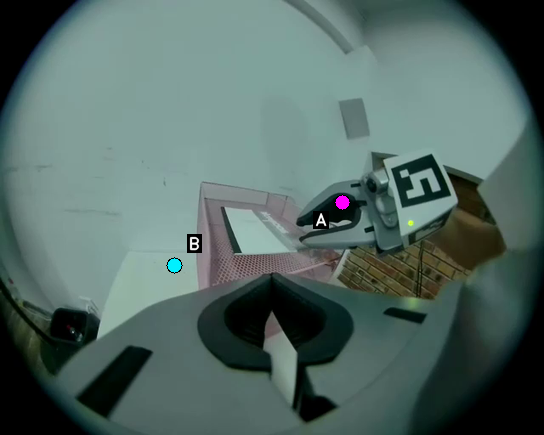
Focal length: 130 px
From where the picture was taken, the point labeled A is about 18 cm away.
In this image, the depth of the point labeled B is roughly 40 cm.
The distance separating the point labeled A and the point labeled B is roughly 56 cm.
